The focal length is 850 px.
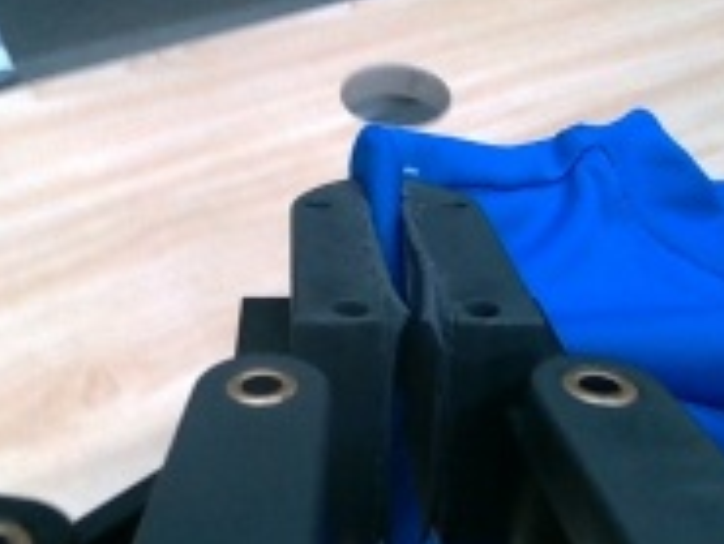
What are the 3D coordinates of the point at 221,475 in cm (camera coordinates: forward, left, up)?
(6.0, 1.0, -1.4)

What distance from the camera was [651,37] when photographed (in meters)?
0.431

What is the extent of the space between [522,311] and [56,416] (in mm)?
214

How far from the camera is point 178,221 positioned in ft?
1.053

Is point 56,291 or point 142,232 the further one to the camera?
point 142,232

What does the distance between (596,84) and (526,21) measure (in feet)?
0.197

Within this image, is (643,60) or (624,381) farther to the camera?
(643,60)

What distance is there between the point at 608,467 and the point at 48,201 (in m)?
0.298

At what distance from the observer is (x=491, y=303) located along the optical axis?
0.264 feet

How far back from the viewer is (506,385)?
79 mm

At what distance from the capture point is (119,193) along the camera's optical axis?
329 millimetres

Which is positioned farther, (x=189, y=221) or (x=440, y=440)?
(x=189, y=221)

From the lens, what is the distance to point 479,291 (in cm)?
8.2

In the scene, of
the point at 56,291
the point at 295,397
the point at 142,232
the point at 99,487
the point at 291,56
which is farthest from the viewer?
the point at 291,56

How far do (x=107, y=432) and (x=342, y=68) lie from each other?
0.214 metres

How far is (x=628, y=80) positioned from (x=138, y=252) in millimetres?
241

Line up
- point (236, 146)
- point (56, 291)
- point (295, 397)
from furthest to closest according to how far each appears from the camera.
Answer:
point (236, 146), point (56, 291), point (295, 397)

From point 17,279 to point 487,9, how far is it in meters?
0.277

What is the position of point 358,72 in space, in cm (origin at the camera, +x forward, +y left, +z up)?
(39.5, 0.2, 9.4)

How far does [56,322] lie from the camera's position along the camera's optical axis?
283 mm

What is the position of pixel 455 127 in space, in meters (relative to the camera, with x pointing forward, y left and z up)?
(0.370, -0.040, 0.063)

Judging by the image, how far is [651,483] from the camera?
6.2 cm

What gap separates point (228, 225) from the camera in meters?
0.320
